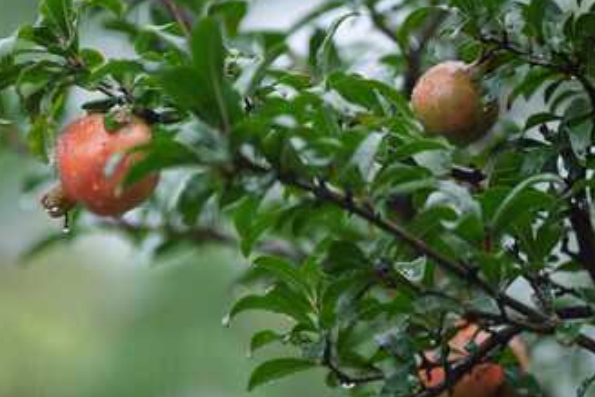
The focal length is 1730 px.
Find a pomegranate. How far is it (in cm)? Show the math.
Pixel: (102, 164)
Opposite edges: (80, 119), (124, 212)
Apparent size = sqrt((124 - 80)**2 + (212 - 119)**2) = 103 px
Actual size ~ 4.9 cm
Distance = focal length * actual size / apparent size = 1730 * 4.9 / 103 = 82.3 cm
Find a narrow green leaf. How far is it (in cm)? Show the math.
Pixel: (277, 370)
Opposite edges: (250, 379), (315, 363)
Apparent size = sqrt((315 - 250)**2 + (379 - 363)**2) = 67 px
Actual size ~ 3.6 cm
Distance = focal length * actual size / apparent size = 1730 * 3.6 / 67 = 93.0 cm
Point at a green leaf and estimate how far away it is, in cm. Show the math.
Pixel: (215, 70)
Opposite edges: (201, 20), (230, 126)
Apparent size = sqrt((230 - 201)**2 + (126 - 20)**2) = 110 px
Actual size ~ 4.7 cm
Distance = focal length * actual size / apparent size = 1730 * 4.7 / 110 = 73.9 cm
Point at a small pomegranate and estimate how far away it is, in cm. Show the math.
Pixel: (475, 381)
Opposite edges: (426, 386), (528, 363)
Apparent size = sqrt((528 - 426)**2 + (386 - 363)**2) = 105 px
Actual size ~ 6.2 cm
Distance = focal length * actual size / apparent size = 1730 * 6.2 / 105 = 102.2 cm
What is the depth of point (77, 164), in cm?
83.6
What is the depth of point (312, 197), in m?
0.79
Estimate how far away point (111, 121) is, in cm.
82.0
